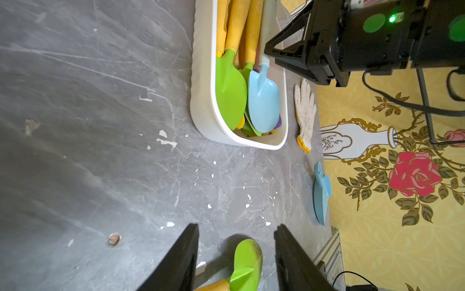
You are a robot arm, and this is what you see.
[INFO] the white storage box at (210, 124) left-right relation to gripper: Left
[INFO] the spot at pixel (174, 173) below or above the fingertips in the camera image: Above
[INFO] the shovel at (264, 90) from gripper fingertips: 22.0 cm
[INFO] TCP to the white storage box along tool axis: 10.7 cm
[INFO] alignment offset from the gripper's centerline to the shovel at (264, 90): Right 5.1 cm, up 3.7 cm
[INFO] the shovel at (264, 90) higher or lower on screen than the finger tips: Higher
